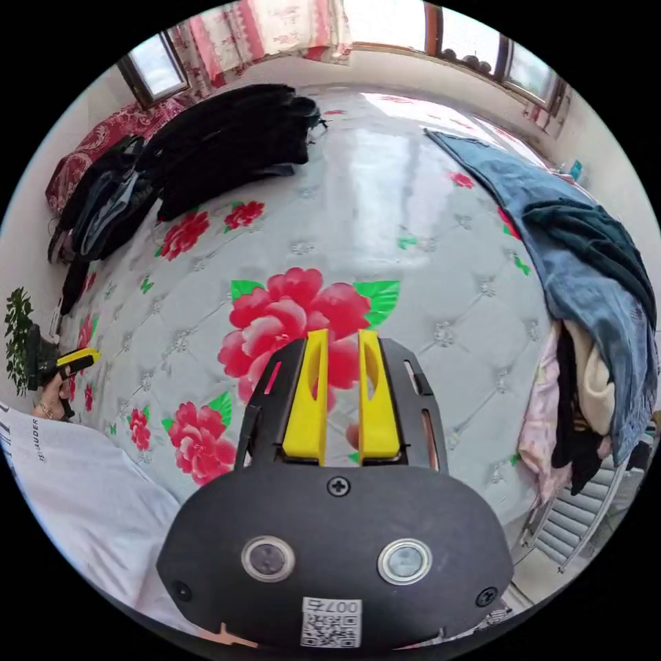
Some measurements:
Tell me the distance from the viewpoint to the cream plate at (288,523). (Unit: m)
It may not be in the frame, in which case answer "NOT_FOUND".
NOT_FOUND
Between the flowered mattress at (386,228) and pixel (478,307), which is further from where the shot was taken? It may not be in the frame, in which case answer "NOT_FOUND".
The flowered mattress at (386,228)
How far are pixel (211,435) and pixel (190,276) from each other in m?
0.309 meters
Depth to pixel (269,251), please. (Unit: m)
0.320 meters
